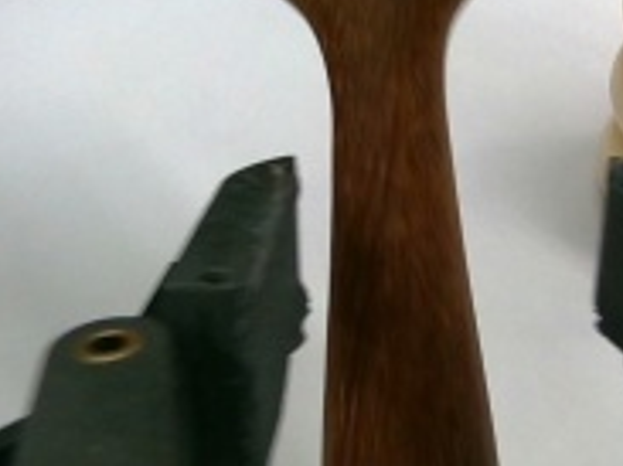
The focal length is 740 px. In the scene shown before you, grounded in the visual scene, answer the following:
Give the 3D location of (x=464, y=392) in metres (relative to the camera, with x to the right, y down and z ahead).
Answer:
(0.024, 0.024, 0.114)

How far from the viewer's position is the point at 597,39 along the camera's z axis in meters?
0.360

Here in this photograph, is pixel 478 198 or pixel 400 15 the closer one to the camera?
pixel 400 15

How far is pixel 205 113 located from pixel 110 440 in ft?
0.981

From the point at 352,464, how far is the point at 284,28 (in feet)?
1.043

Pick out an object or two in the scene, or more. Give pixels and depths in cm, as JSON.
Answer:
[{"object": "handle", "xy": [406, 273], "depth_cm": 11.1}]

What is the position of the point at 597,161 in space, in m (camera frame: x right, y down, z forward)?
(0.118, -0.029, 0.293)

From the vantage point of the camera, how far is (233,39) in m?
0.395

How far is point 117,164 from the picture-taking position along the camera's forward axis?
325 mm

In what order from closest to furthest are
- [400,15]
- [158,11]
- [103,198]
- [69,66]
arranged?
[400,15]
[103,198]
[69,66]
[158,11]

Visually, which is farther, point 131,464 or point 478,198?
point 478,198

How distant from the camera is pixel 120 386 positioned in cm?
6.4

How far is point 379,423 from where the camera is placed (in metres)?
0.114

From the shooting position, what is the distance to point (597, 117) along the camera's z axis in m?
0.314

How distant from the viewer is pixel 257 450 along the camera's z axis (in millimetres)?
76

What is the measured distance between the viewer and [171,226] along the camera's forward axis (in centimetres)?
29.3

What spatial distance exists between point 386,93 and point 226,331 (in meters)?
0.052

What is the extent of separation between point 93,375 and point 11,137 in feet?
1.020
